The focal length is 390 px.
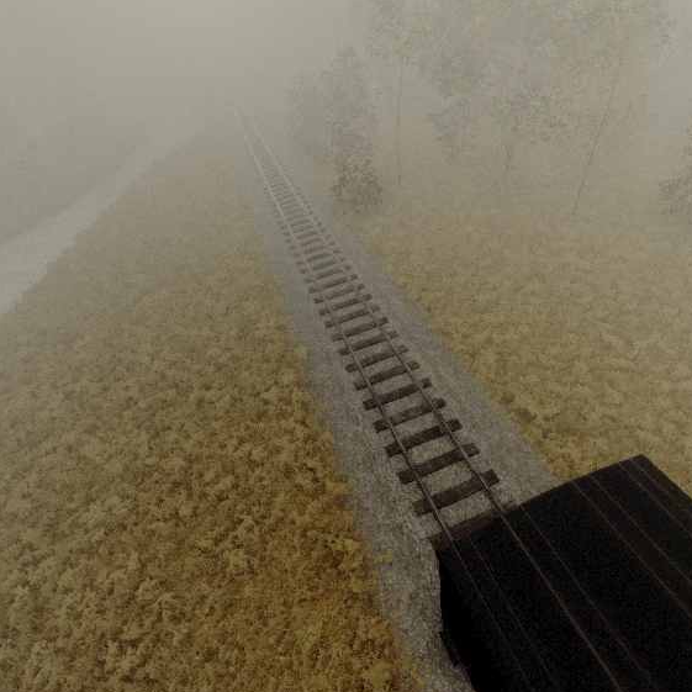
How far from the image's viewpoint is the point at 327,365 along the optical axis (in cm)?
1561

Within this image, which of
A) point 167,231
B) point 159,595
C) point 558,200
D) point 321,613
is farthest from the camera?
point 167,231

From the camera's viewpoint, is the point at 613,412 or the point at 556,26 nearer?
the point at 613,412

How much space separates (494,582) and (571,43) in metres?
23.0

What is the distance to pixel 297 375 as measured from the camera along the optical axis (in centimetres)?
1579

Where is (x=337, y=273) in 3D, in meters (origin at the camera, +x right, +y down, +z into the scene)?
(-0.43, -3.70, 20.25)

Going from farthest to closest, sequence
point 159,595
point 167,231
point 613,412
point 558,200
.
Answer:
1. point 167,231
2. point 558,200
3. point 613,412
4. point 159,595

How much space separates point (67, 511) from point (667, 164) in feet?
114

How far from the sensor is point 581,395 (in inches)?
511

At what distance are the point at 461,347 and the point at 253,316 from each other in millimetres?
10095

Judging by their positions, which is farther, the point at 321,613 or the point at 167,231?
the point at 167,231

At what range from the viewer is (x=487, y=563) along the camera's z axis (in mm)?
5063

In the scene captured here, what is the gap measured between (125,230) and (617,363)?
33009mm

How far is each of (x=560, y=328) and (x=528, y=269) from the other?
4.62m

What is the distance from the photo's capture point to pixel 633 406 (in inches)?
488

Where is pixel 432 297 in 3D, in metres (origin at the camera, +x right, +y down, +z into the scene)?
(3.89, -2.15, 17.74)

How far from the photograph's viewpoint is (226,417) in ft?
49.6

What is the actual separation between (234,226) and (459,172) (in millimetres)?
16326

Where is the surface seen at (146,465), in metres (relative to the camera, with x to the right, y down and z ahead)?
(-7.14, 4.29, 14.18)

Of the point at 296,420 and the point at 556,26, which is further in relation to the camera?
the point at 556,26

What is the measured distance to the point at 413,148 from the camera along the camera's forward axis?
3336 centimetres

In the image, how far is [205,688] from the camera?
29.0ft

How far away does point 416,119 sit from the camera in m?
26.2
